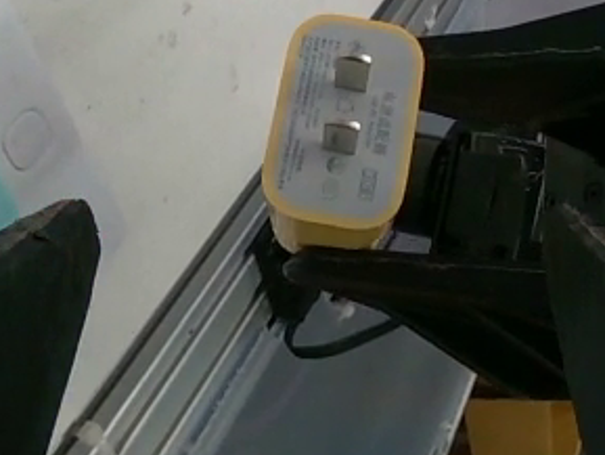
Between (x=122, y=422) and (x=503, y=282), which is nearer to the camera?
(x=503, y=282)

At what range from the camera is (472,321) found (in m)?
0.196

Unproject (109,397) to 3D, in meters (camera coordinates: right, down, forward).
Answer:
(-0.080, 0.070, 0.357)

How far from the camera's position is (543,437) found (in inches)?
47.68

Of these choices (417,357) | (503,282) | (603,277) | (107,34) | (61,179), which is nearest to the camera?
(603,277)

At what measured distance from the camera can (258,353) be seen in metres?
0.470

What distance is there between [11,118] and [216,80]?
5.95 inches

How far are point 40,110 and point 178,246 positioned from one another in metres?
0.144

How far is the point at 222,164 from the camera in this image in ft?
1.293

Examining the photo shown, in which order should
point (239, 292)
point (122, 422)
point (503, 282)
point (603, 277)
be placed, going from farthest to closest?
point (239, 292) → point (122, 422) → point (503, 282) → point (603, 277)

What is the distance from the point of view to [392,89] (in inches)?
6.20

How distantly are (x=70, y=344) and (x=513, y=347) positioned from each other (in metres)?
0.104

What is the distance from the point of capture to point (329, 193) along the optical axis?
15.4cm

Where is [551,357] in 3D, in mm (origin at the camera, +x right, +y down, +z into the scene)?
(58, 30, 191)

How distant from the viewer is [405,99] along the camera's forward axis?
0.157 m

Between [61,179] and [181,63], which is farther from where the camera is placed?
[181,63]

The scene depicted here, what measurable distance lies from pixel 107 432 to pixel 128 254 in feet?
0.256

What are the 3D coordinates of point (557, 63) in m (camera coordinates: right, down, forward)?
(0.056, -0.036, 0.174)

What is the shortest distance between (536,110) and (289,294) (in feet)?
0.922

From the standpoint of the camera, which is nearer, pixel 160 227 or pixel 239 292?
pixel 160 227

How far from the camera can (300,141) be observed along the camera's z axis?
156mm

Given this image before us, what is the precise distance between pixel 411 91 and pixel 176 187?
0.220 meters

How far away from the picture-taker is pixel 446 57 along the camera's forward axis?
0.589 ft
